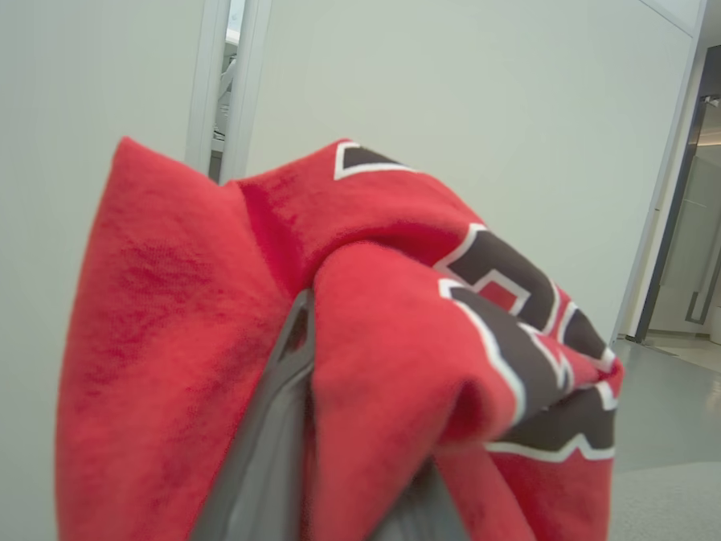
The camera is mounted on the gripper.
<question>Is the point at [672, 268] more distant from the camera than 200 cm?</question>
<answer>yes</answer>
<question>For this image, determine the depth of the point at [552, 44].</question>
<answer>75.1 cm</answer>
<question>Are the camera and the point at [697, 331] separated by more than 800 cm?</question>
<answer>no</answer>
<question>What depth does the camera see the point at [168, 11] at?</question>
<answer>47.7 cm</answer>
<question>Depth ordering question: the point at [266, 79] in front of the point at [52, 104] relative to the camera?</question>
<answer>no</answer>
